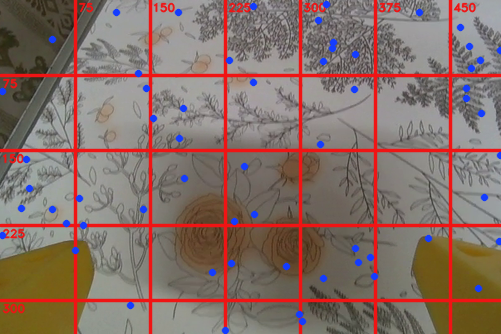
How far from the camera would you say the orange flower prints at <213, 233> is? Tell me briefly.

Depth: 16.3 cm.

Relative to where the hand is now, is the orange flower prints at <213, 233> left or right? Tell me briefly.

Left, no doubt.

